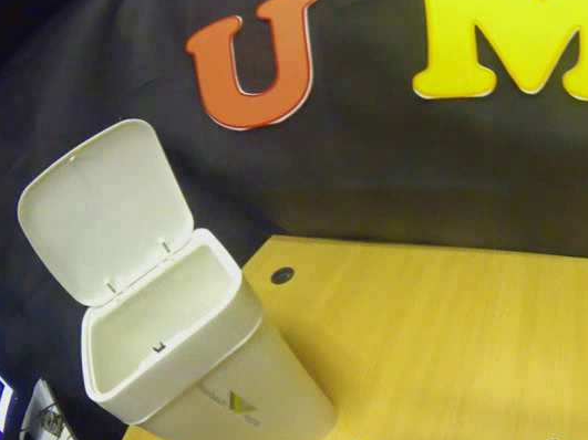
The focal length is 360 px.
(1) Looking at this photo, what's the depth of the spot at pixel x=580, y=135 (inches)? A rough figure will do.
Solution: 14 inches
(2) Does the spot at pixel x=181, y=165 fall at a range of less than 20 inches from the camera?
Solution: no
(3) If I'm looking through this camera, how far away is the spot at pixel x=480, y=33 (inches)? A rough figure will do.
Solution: 15 inches
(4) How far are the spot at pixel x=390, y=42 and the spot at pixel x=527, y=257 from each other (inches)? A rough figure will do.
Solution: 20 inches
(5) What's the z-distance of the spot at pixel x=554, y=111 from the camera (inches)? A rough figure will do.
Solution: 15 inches
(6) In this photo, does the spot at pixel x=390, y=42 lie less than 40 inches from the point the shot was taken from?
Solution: yes
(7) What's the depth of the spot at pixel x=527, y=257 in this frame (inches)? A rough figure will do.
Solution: 21 inches
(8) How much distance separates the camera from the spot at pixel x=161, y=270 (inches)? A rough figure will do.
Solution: 17 inches
